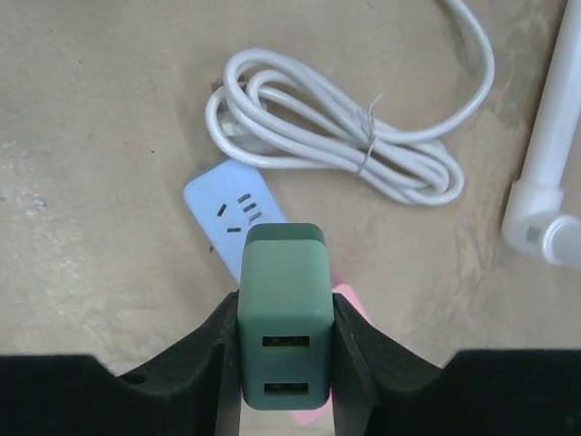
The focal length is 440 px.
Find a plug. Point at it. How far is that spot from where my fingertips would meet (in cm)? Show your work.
Where the fingertips would meet: pixel (287, 283), depth ≈ 14.8 cm
Plug: pixel (286, 294), depth ≈ 11.9 cm
Forward = object depth - fingertip depth = 11.9 - 14.8 = -2.9 cm
Right of the fingertips ≈ 0.0 cm
Down from the fingertips ≈ -0.2 cm
Total distance = sqrt(forward^2 + right^2 + down^2) = sqrt((-2.9)^2 + 0.0^2 + (-0.2)^2) = 2.9 cm
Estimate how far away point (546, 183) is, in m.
0.30
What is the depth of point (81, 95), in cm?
24.4
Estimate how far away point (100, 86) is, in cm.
24.5
